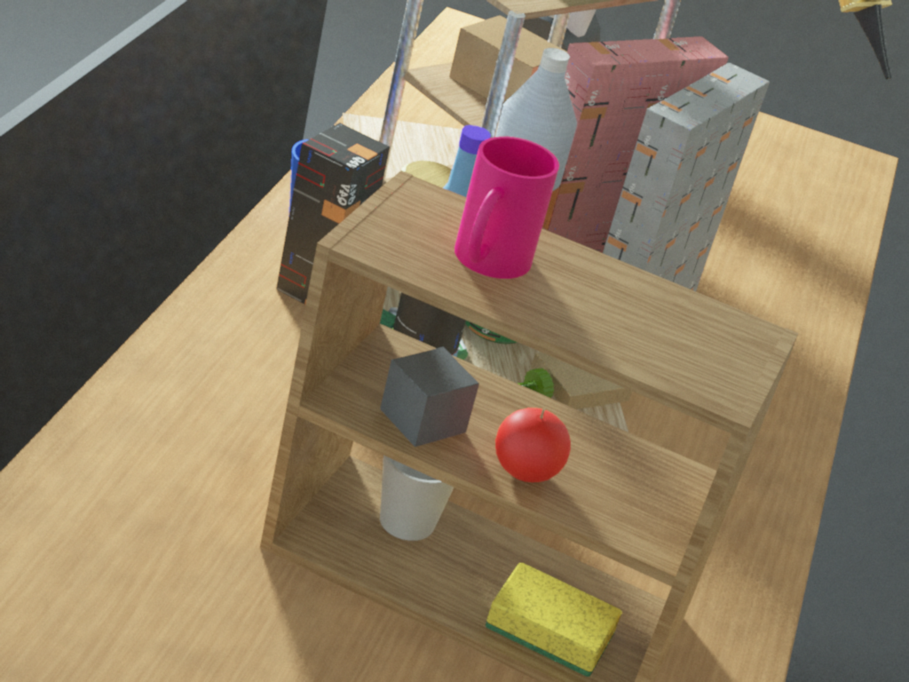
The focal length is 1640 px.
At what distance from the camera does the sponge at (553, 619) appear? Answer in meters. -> 1.5 m
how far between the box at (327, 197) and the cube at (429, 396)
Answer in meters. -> 0.5 m
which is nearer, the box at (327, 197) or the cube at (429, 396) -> the cube
